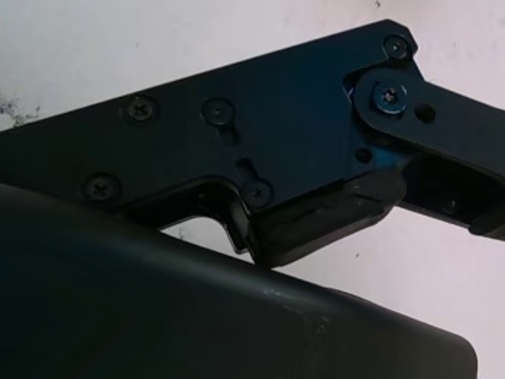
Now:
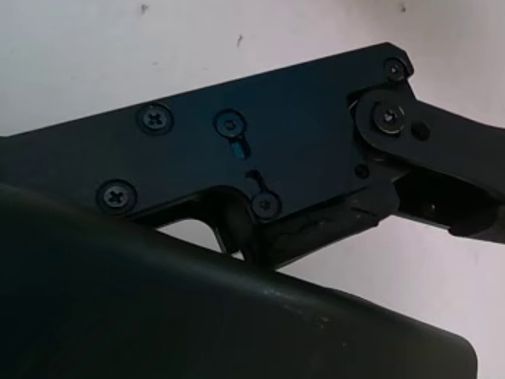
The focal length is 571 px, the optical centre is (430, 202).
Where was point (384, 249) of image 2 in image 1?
hidden
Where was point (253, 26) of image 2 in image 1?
out of view
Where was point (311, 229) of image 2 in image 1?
on the gripper
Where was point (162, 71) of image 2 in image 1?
out of view
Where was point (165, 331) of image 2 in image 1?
on the gripper
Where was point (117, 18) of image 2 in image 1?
out of view
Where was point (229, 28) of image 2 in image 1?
out of view
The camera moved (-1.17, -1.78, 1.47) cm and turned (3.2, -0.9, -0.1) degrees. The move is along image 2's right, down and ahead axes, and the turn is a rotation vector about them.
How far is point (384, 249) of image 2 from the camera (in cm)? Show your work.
Same point in image 1: hidden, so can't triangulate
Estimated depth ≈ 25.0 cm
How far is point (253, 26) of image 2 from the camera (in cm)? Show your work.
Same point in image 1: out of view, so can't triangulate
Estimated depth ≈ 19.1 cm
